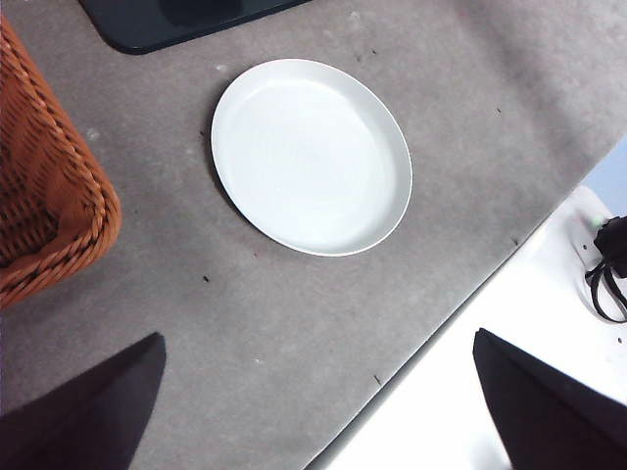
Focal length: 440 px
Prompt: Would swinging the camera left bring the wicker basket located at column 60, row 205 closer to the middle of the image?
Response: yes

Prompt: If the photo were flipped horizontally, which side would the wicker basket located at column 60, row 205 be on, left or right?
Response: right

